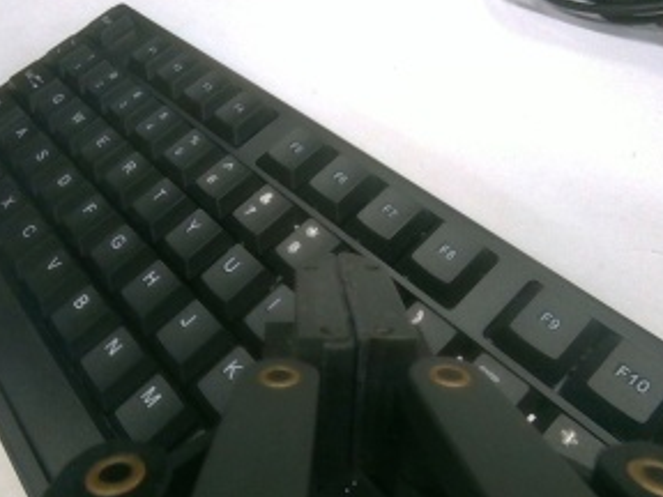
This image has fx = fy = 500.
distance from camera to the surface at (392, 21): 22.0 cm
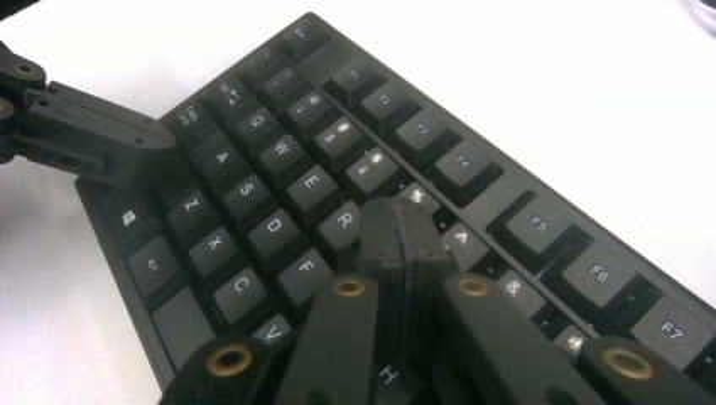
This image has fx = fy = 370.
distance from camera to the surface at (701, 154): 12.8 cm
